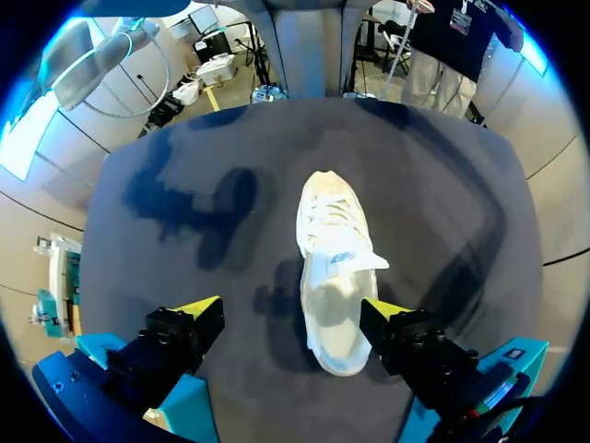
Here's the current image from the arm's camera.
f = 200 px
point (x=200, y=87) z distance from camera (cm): 168.6
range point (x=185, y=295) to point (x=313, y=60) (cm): 80.0
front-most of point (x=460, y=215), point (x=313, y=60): point (x=460, y=215)
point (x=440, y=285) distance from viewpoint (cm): 26.5
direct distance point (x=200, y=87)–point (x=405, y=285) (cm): 259.0
